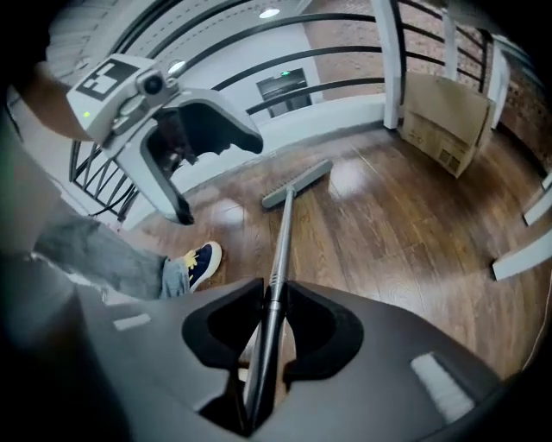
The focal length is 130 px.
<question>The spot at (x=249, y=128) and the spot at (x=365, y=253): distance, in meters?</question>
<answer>~0.330 meters.</answer>
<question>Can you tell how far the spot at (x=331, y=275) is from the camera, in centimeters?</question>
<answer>~27.1 centimeters.</answer>
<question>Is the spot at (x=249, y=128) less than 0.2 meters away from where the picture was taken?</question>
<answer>Yes.</answer>
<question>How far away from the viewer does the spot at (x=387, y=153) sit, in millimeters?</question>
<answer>~378 millimeters.</answer>
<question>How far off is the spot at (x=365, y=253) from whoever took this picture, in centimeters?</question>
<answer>~26.6 centimeters.</answer>
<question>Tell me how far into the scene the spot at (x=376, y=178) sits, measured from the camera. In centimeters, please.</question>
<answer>~34.9 centimeters.</answer>
